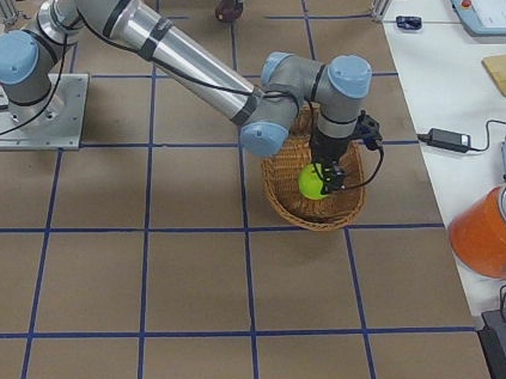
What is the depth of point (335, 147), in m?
0.890
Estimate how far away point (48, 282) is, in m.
1.004
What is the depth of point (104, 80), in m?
1.299
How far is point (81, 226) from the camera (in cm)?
107.0
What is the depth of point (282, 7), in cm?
144.8
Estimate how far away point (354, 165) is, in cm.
107.7
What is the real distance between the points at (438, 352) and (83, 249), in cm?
80.7
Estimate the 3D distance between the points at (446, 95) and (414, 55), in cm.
17.5
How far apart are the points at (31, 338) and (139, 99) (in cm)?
66.9
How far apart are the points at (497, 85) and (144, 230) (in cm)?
116.8
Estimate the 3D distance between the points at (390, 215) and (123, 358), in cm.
70.4
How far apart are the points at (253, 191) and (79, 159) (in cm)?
46.2
